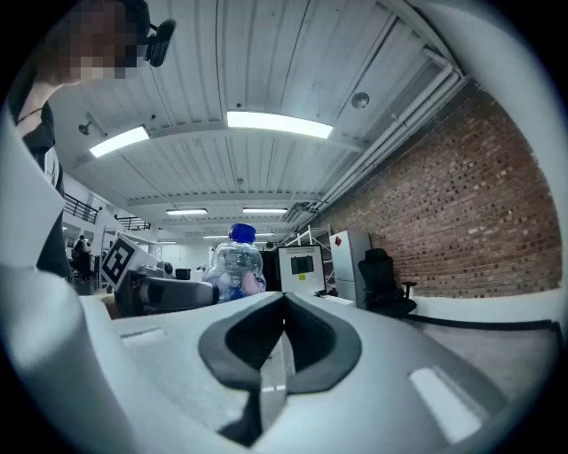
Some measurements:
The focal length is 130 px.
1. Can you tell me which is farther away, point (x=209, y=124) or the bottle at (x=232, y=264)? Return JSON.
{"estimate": "point (x=209, y=124)"}
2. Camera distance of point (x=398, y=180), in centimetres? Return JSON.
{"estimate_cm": 164.1}
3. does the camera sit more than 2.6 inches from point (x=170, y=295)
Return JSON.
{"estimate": true}
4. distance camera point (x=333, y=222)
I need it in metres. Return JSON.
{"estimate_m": 3.518}
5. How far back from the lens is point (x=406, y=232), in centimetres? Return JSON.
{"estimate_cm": 157.1}
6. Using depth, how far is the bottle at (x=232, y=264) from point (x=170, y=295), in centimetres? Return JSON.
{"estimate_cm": 7.8}
